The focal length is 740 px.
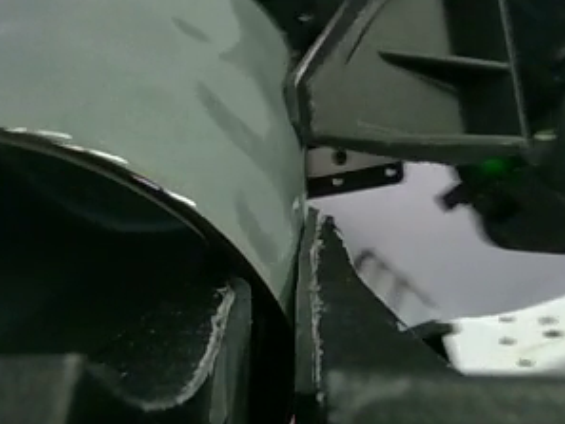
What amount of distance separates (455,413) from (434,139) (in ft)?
0.494

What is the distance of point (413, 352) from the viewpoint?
0.271 feet

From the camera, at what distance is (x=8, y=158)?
0.173 metres

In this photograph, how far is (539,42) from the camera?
0.283 m

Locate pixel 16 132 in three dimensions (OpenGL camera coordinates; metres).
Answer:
(-0.036, 0.011, -0.101)

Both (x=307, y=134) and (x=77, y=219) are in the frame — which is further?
(x=77, y=219)

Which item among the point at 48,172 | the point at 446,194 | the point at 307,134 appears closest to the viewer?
the point at 307,134

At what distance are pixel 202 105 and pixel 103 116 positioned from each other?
20mm

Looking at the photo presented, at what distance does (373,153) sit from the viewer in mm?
173

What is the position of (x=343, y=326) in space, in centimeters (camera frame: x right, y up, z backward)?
(0.7, -1.4, -9.1)

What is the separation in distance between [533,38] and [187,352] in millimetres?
242

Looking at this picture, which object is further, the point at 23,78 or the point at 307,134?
the point at 307,134

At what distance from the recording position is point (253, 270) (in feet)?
0.366

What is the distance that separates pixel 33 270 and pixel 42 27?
6.6cm

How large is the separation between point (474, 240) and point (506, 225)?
461 millimetres

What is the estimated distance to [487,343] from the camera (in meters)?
0.487

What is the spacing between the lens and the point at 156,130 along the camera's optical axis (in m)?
0.111

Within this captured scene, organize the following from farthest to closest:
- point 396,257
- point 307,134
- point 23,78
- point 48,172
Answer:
point 396,257 > point 48,172 > point 307,134 > point 23,78

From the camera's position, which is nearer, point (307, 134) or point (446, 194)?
point (307, 134)

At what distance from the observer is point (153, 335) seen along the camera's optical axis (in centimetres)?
9.0

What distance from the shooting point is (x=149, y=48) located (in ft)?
0.409

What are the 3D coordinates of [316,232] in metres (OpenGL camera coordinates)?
(0.006, -0.004, -0.137)
